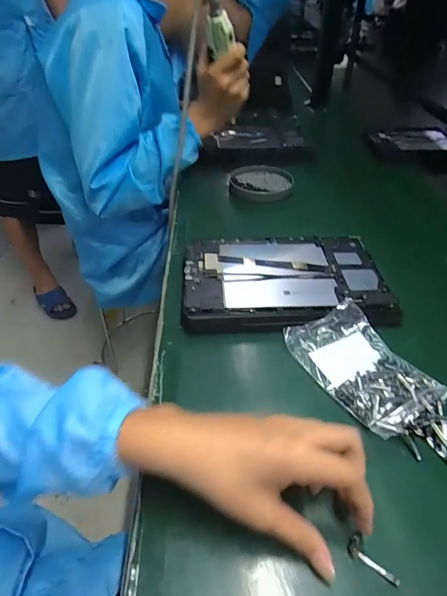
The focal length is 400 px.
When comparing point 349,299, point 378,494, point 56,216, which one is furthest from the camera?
point 56,216

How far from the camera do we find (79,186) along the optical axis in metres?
0.815

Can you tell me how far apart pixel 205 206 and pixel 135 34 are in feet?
1.056

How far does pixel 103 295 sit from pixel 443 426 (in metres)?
0.834

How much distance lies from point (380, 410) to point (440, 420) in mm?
55

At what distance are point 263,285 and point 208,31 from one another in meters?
0.455

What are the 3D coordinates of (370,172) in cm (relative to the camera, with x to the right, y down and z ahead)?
(34.1, -29.2, 92.5)

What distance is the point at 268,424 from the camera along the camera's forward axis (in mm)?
282

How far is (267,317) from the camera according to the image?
440 millimetres

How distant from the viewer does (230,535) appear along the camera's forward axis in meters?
0.285

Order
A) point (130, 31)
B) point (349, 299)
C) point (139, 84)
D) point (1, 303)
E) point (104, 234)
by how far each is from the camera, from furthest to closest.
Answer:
1. point (1, 303)
2. point (104, 234)
3. point (139, 84)
4. point (130, 31)
5. point (349, 299)

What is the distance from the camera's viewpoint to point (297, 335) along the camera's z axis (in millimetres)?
425

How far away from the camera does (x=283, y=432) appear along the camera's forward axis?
10.66 inches

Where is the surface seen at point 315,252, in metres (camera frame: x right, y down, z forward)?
(0.125, -0.061, 0.540)

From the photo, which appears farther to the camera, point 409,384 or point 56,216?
point 56,216

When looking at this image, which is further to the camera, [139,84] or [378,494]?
[139,84]

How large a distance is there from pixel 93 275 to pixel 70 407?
0.740 metres

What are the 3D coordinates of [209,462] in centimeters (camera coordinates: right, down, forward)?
(-0.9, 11.0, 26.5)

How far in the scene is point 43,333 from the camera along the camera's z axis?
1.510m

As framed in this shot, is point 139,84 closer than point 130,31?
No

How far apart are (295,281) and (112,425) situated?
0.282 m

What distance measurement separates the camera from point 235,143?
872 mm

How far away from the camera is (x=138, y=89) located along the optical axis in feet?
2.293
